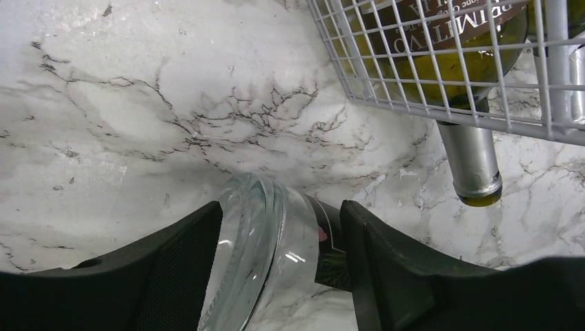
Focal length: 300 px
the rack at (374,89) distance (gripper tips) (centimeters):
9
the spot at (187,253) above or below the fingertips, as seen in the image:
below
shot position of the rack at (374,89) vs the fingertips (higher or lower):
higher
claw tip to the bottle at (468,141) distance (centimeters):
12
